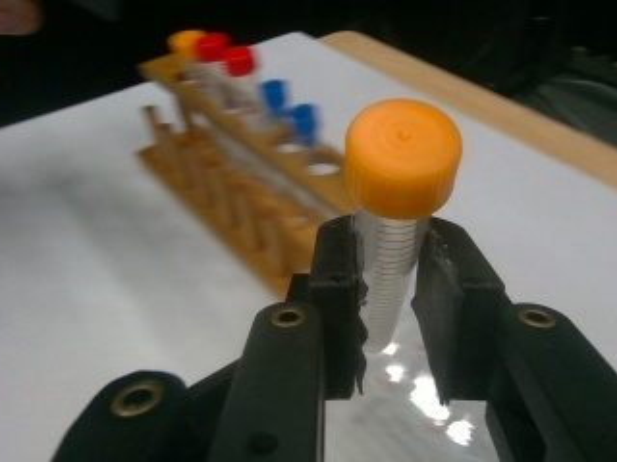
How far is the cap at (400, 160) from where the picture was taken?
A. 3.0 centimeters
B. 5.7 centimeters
B.
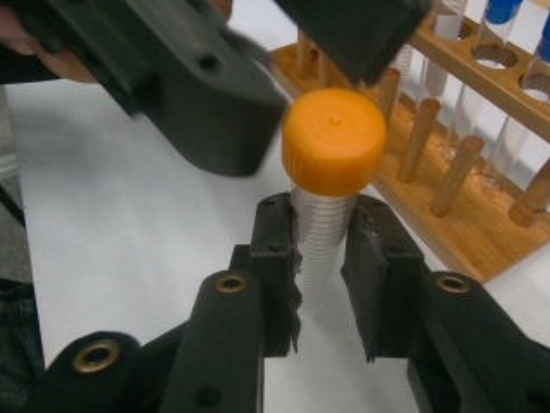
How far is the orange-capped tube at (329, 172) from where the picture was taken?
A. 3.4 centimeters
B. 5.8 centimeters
B.
